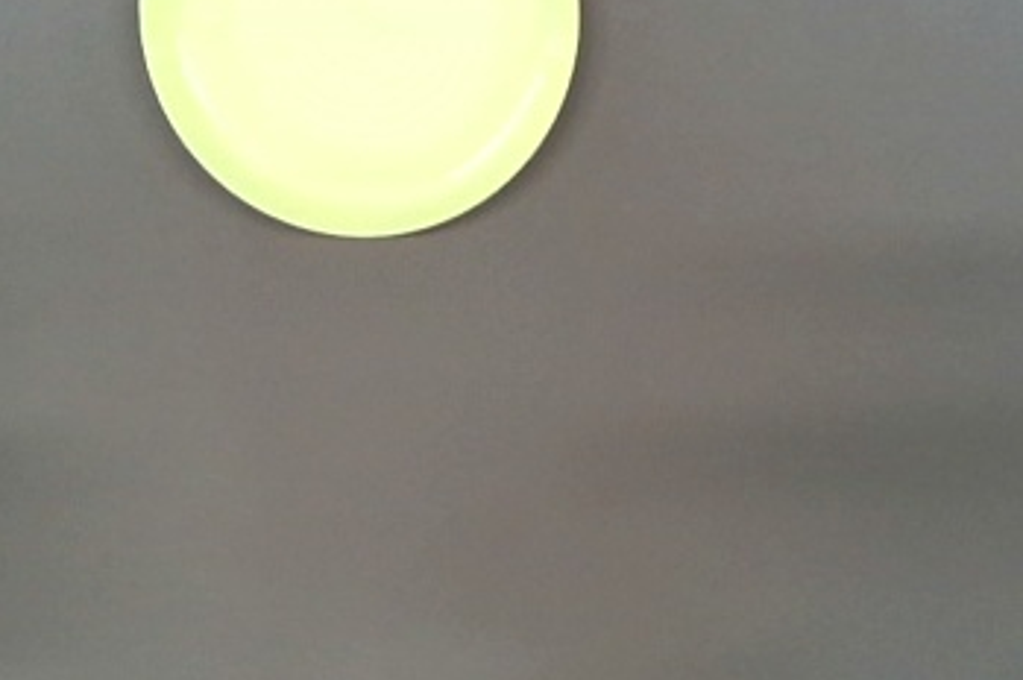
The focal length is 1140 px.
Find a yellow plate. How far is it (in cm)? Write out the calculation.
Pixel: (362, 10)
Edge pixels: (139, 11), (578, 11)
Size in pixels = 578 - 139 = 439 px
Physical size ≈ 18.7 cm
Distance = focal length · physical size / size in pixels = 1140 · 18.7 / 439 = 48.6 cm
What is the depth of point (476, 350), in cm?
52.7
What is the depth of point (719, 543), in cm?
54.6
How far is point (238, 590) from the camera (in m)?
0.56
